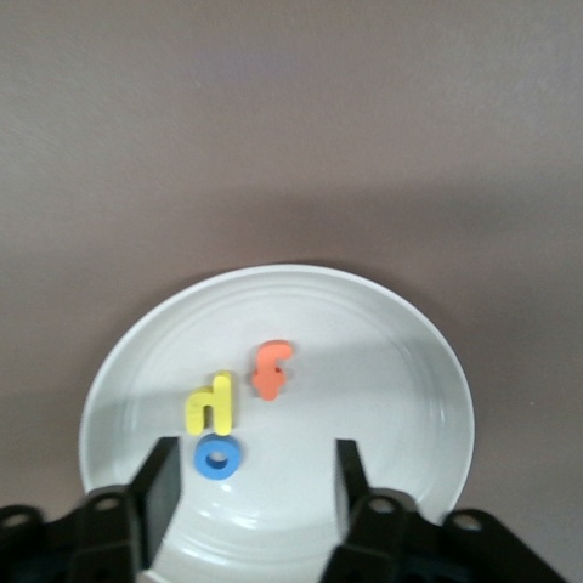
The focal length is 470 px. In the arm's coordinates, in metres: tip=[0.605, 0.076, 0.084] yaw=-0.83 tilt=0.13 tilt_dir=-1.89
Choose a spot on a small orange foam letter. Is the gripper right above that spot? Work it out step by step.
Small orange foam letter: pixel (267, 377)
Where the gripper would land: (257, 372)
Gap right in the picture: about 0.004 m
Gap up in the picture: about -0.003 m
Picture right, in the arm's axes = (cos(yaw), sin(yaw)) = (cos(-0.83), sin(-0.83)) = (0.675, -0.738)
Picture up, in the arm's axes = (-sin(yaw), cos(yaw)) = (0.738, 0.675)
Move = gap right * picture right + gap up * picture up = 0.004 * (0.675, -0.738) + (-0.003) * (0.738, 0.675) = (0.000, -0.005) m
Target = tip + move = (0.605, 0.076) + (0.000, -0.005) = (0.605, 0.071) m
Length of the move = sqrt(0.000^2 + (-0.005)^2) = 0.005 m
Lined up (within 0.02 m)? 0.005 < 0.02, so yes
